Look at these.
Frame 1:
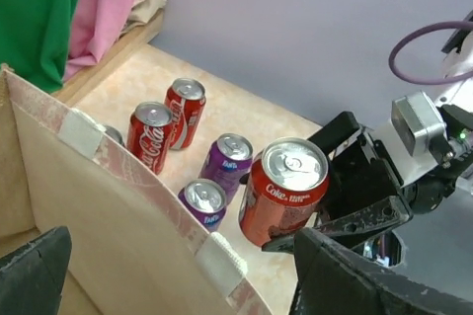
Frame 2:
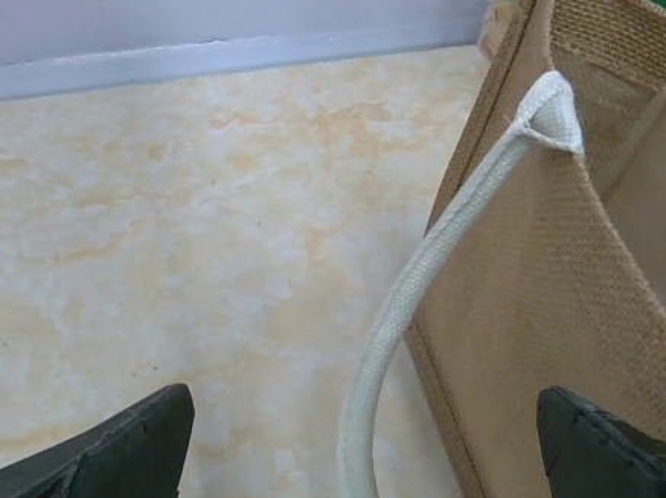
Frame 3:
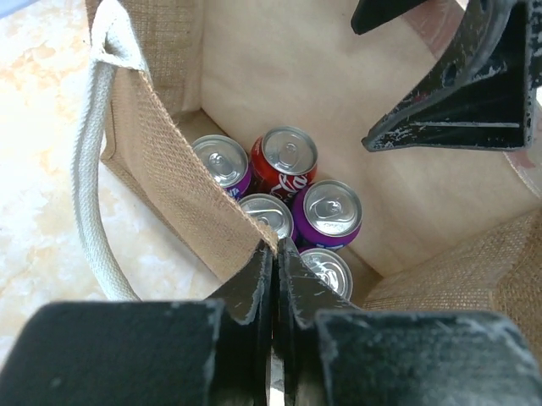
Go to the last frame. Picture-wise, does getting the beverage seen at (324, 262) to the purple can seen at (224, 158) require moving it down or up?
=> up
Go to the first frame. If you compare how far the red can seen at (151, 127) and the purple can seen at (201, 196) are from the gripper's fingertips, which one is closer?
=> purple can
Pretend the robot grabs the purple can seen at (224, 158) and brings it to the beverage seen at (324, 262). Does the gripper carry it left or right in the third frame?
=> right
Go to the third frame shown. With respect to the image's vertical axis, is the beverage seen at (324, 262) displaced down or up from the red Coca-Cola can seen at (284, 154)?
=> down
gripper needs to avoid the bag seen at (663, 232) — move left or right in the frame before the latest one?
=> left
